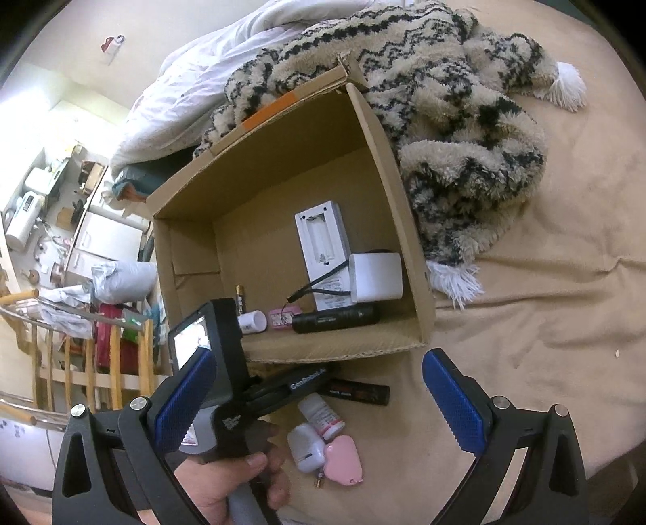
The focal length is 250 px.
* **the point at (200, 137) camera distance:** 0.471 metres
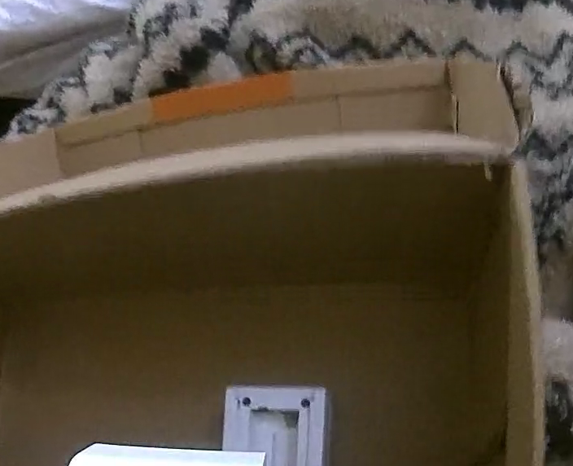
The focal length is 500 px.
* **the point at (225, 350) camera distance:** 0.238 metres
